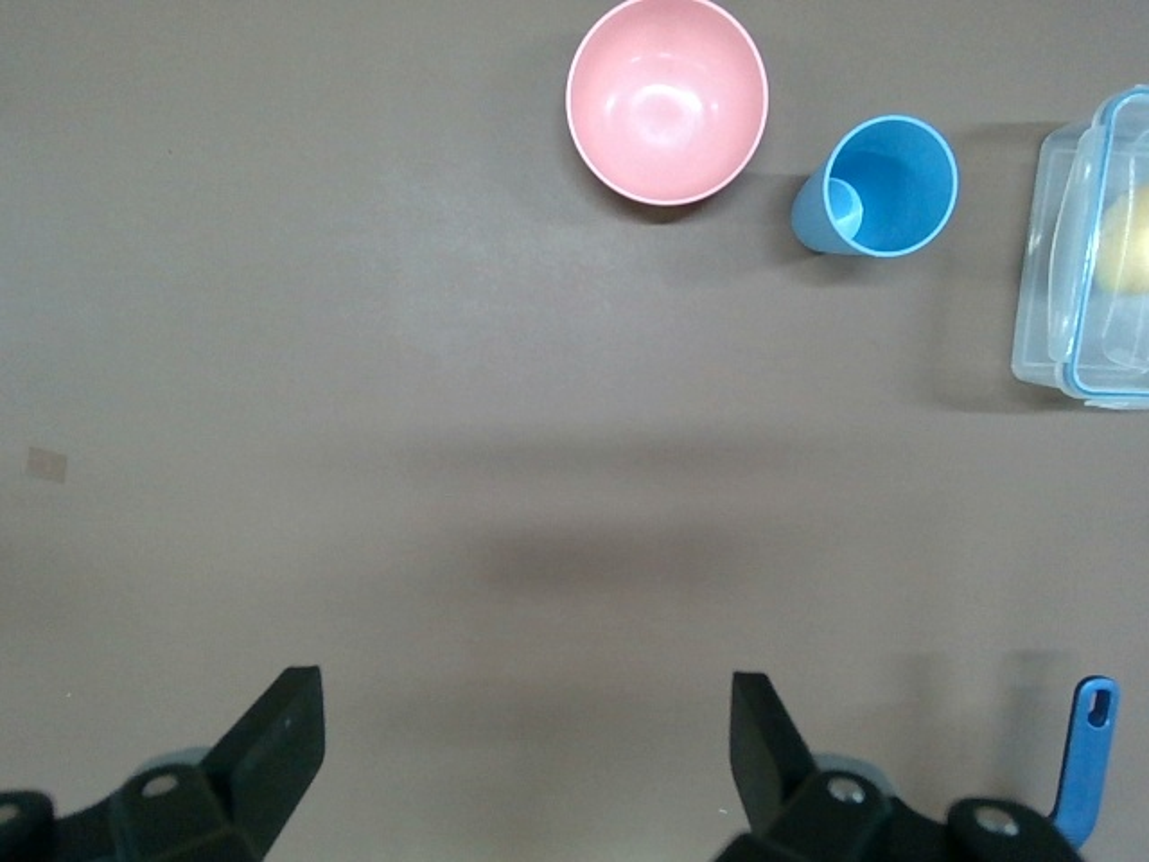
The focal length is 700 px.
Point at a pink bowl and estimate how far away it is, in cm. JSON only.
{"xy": [668, 94], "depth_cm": 50.1}
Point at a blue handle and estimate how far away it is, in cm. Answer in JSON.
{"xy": [1099, 695], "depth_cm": 49.2}
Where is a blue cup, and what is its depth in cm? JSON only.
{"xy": [880, 198], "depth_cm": 49.8}
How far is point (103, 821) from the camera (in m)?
0.101
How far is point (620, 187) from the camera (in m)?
0.479
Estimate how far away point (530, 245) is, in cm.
52.7
